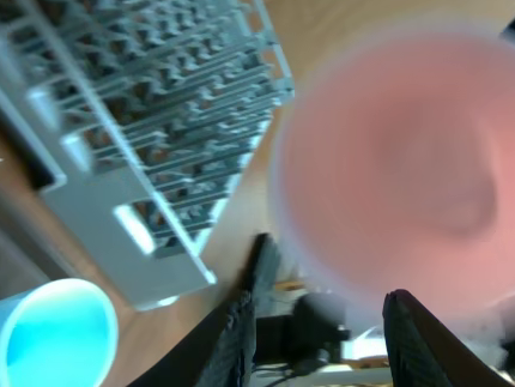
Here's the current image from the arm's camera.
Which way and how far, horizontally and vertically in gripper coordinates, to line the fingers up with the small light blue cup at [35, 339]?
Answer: 19.2 cm to the left / 14.7 cm down
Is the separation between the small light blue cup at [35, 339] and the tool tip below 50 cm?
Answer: Yes
